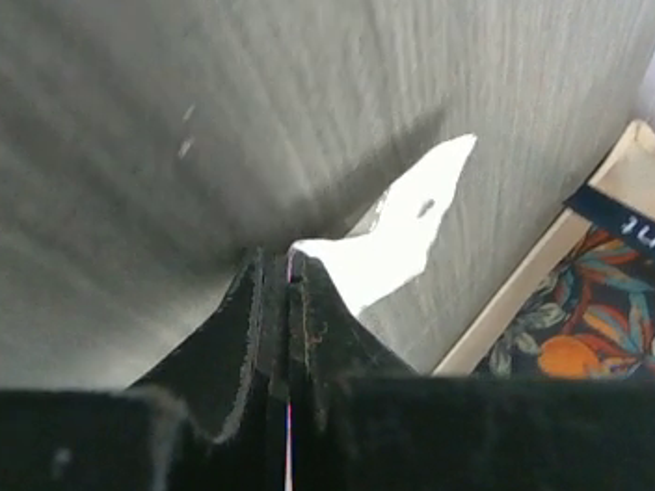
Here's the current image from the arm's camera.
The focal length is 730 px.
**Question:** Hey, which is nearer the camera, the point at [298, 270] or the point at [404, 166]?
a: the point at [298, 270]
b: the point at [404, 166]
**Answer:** a

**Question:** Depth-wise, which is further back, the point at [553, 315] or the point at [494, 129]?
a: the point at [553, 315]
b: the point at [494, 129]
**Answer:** a

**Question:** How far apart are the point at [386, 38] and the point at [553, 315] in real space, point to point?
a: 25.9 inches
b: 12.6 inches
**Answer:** b

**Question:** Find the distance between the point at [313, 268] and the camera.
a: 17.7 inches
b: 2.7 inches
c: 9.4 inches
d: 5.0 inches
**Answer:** d

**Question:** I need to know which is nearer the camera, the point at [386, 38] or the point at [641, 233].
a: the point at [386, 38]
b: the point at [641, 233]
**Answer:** a

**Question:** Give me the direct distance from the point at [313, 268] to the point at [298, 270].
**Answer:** 0.1 inches

